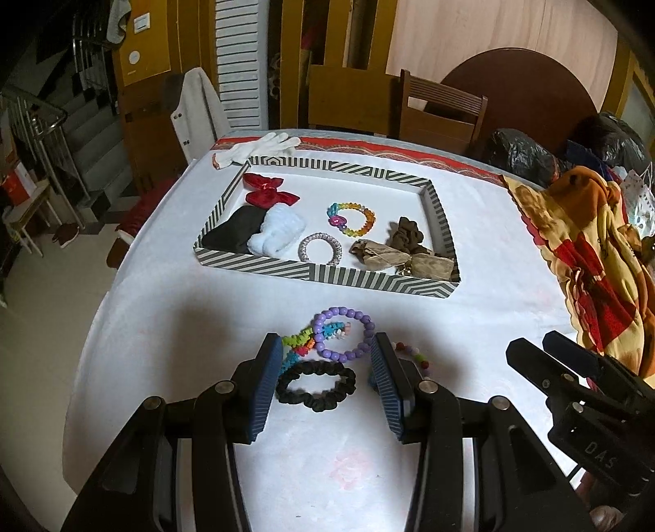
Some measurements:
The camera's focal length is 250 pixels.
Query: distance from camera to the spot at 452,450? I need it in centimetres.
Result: It's about 4.9cm away.
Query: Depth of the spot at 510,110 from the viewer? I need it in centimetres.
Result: The spot at 510,110 sits about 72.9cm away.
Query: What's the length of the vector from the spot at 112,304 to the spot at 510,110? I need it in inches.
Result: About 57.3in, straight-line.
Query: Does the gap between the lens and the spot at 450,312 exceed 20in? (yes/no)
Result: No
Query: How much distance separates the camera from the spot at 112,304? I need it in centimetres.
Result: Maybe 25.2cm.
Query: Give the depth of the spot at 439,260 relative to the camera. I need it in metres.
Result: The depth is 0.291m.
